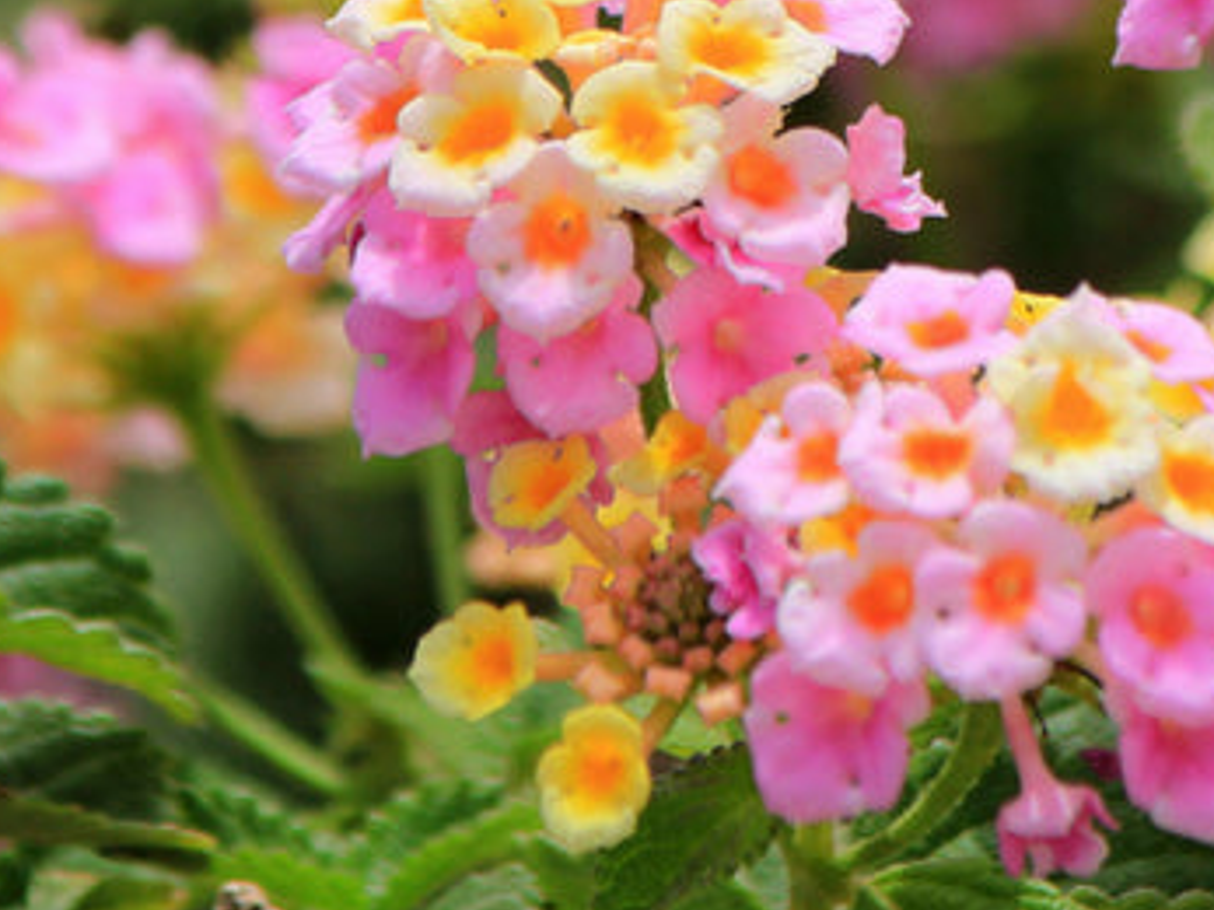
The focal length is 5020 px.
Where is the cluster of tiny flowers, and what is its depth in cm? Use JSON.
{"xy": [953, 561], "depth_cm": 22.1}
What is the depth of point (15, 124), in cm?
29.9
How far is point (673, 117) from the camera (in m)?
0.231
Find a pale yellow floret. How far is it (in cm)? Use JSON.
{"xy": [645, 138], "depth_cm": 23.1}
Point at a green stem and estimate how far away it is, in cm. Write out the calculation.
Pixel: (264, 537)
Edge pixels: (183, 397), (348, 680)
Apparent size = √((348 − 183)² + (680 − 397)²) = 328 px
Actual size ≈ 2.0 cm
Distance from the camera = focal length × actual size / apparent size = 5020 × 2.0 / 328 = 30.6 cm
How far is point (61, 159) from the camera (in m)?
0.296
